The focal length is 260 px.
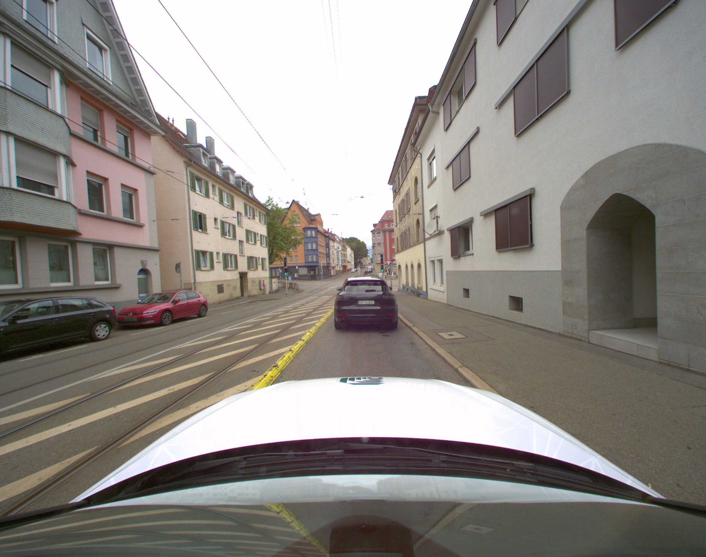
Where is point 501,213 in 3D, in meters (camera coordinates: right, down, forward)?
(4.23, -1.86, 7.81)

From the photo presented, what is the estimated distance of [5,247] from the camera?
9551 mm

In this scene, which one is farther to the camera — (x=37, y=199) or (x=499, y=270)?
(x=37, y=199)

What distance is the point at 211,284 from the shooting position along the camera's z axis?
70.4 feet

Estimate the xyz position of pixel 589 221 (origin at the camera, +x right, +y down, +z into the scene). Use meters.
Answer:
(4.28, -1.02, 4.90)

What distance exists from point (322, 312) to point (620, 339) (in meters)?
10.4

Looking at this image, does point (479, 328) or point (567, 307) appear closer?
point (567, 307)

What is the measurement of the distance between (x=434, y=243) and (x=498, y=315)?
7.82m

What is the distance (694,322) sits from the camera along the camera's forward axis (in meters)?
3.37

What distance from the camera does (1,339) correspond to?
239 inches

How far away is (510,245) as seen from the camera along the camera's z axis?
23.9ft

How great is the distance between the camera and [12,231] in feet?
30.1

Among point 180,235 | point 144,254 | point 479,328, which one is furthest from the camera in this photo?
point 180,235

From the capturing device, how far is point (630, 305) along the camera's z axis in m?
5.12

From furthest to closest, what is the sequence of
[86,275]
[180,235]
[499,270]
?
[180,235], [86,275], [499,270]

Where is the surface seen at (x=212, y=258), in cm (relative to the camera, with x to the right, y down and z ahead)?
(-1198, -149, 2168)

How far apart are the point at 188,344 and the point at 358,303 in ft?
14.8

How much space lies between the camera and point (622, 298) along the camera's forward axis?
197 inches

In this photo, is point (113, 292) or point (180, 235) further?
point (180, 235)

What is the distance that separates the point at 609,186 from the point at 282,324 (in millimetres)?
9177

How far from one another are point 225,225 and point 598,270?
26.3 metres

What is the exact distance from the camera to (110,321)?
8.64 meters

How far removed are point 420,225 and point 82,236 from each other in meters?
18.1
